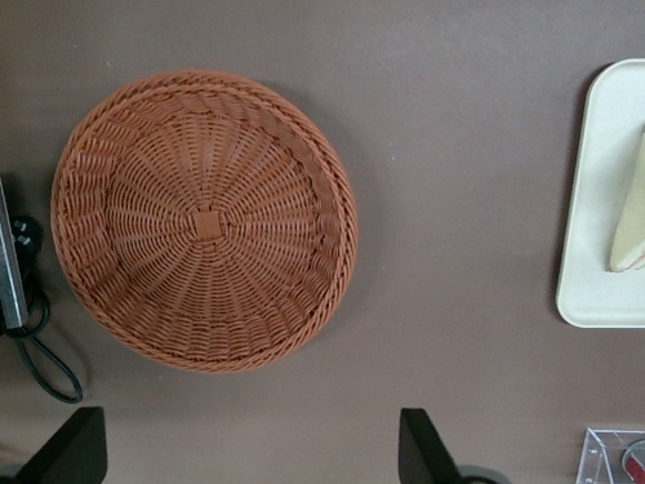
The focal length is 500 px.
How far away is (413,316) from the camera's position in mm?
549

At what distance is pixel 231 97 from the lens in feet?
1.442

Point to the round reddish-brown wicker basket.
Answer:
(204, 220)

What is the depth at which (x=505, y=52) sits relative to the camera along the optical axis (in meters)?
0.473

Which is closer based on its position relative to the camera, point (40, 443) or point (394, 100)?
point (394, 100)

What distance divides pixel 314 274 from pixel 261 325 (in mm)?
80

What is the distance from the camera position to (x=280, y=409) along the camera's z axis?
58.3 cm

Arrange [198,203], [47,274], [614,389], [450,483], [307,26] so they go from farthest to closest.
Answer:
[614,389]
[47,274]
[198,203]
[307,26]
[450,483]

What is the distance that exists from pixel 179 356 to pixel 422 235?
0.280 meters

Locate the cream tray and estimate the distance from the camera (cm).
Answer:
(619, 285), 53.7 cm

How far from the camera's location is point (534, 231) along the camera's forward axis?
0.522m

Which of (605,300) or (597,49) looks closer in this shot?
(597,49)

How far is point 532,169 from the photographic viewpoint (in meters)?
0.504

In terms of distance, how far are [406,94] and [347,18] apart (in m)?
0.089

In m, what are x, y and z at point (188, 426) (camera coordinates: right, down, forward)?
(-0.162, 0.223, 0.591)

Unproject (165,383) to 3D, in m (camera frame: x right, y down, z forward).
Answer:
(-0.185, 0.167, 0.574)

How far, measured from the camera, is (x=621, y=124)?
49.0 cm

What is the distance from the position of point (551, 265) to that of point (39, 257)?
54.9cm

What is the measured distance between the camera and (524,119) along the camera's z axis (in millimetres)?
490
